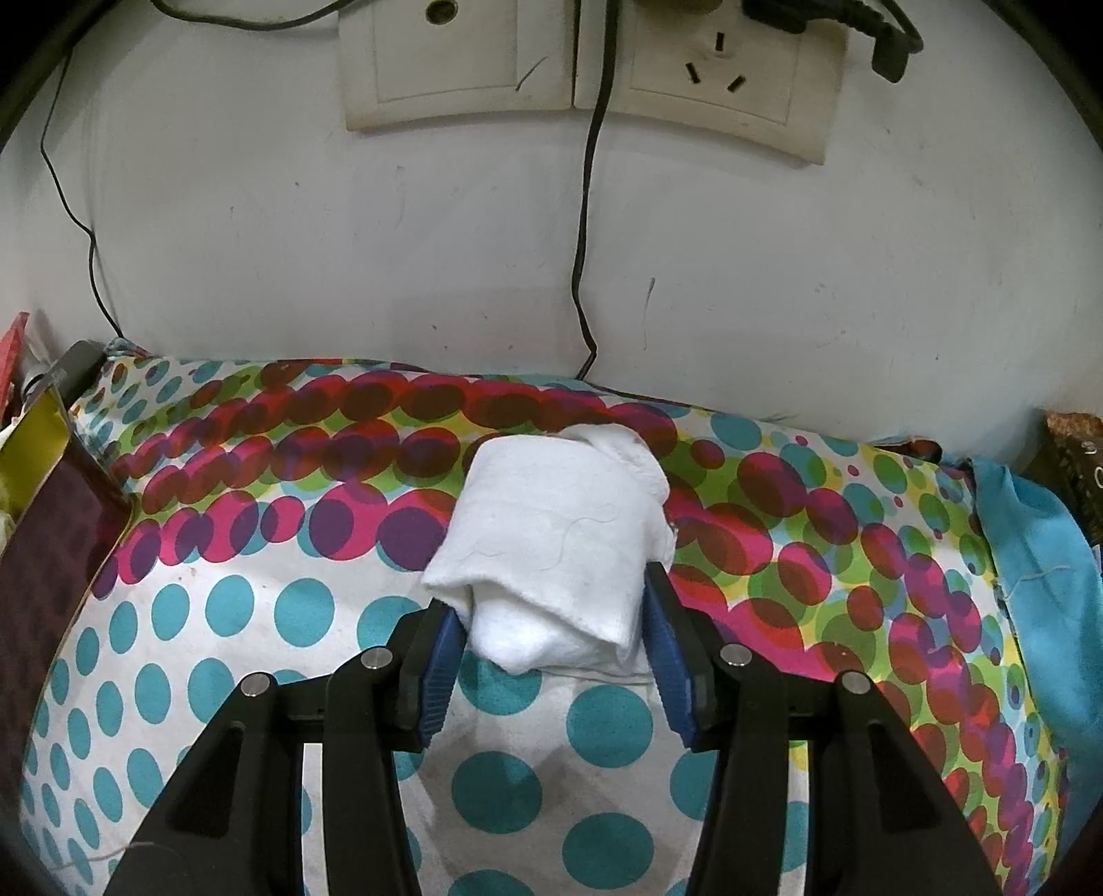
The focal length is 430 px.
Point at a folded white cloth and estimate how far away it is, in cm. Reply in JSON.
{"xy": [558, 551], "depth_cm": 9.3}
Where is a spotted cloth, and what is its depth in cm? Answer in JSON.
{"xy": [228, 620], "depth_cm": 11.0}
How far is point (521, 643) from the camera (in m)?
0.089
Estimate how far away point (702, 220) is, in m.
0.123
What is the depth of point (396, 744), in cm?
6.3
